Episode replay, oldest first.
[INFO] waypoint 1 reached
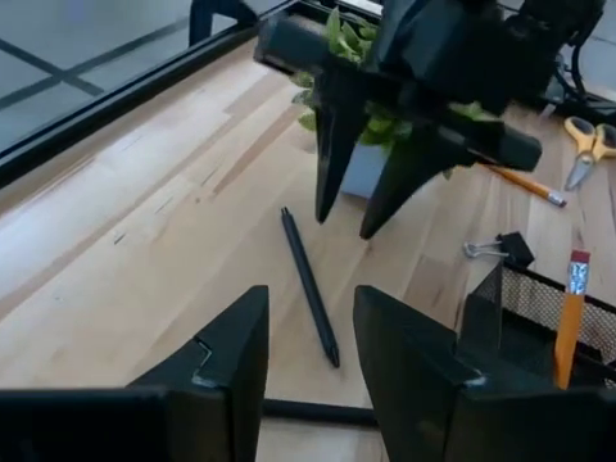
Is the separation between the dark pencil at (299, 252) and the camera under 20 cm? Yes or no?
no

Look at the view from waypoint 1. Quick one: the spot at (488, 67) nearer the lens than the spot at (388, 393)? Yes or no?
no

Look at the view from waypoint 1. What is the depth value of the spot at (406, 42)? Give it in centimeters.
It's about 22.2 cm away.

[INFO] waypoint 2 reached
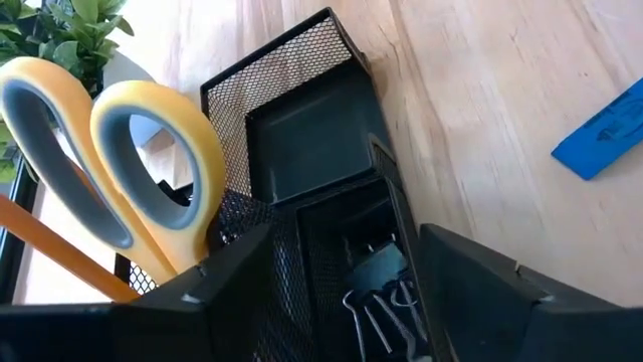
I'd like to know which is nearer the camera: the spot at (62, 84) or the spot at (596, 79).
That's the spot at (62, 84).

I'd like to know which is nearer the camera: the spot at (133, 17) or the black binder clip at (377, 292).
Looks like the black binder clip at (377, 292).

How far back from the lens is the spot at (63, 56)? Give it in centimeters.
Maybe 21.3 cm.

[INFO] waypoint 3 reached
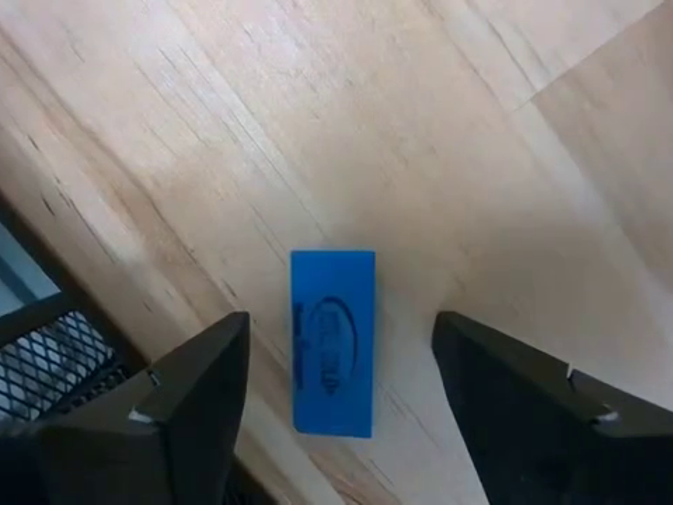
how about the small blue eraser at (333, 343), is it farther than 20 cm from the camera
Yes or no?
no

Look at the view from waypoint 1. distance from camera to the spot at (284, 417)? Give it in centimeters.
About 24.5 cm.

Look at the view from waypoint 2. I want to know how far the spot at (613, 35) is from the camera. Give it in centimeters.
15.7 cm from the camera.

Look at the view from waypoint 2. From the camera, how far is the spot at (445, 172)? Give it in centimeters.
Its depth is about 17.9 cm.

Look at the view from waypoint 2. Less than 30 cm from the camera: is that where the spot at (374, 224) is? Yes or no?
yes

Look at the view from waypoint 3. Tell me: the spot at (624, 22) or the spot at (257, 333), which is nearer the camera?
That's the spot at (624, 22).

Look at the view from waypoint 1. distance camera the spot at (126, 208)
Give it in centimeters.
Roughly 32.3 cm from the viewpoint.

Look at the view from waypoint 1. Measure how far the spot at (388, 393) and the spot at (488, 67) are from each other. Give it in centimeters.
Best guess: 18.5 cm.

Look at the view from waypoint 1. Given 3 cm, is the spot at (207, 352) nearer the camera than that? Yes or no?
no

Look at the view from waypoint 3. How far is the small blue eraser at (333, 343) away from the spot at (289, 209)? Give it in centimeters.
I get 3.3 cm.

